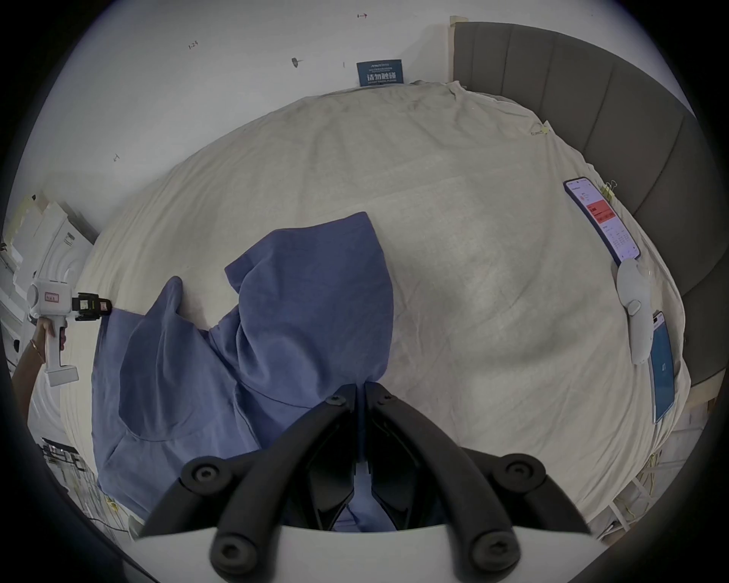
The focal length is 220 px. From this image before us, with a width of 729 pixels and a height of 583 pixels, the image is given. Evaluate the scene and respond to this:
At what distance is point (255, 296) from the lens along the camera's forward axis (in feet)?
0.560

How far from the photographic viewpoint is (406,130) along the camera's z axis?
30.8 cm

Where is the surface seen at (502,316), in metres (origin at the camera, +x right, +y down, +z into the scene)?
(0.118, 0.021, 0.161)

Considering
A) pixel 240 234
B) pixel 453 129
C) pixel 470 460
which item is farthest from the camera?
pixel 453 129

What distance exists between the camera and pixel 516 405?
129 millimetres

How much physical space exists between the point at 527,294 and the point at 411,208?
0.149m

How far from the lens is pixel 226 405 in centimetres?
15.2

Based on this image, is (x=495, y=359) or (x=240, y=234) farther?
(x=240, y=234)

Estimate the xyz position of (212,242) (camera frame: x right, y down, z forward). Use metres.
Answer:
(-0.213, -0.069, 0.247)

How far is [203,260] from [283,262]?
0.151 metres

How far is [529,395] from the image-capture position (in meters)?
0.129

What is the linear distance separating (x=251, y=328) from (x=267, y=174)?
276mm

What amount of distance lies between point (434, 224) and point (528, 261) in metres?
0.106

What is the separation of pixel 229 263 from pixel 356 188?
0.180 meters

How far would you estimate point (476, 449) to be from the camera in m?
0.121

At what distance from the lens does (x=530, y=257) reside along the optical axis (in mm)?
177

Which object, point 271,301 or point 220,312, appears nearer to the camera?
point 271,301

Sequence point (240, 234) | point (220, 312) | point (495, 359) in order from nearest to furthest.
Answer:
point (495, 359), point (220, 312), point (240, 234)

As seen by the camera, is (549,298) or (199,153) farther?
(199,153)

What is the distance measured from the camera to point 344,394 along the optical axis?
0.093 m

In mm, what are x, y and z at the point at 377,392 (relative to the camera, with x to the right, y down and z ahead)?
(6, 46, 93)

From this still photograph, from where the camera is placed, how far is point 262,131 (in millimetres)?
436

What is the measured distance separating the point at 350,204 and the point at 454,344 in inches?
7.27
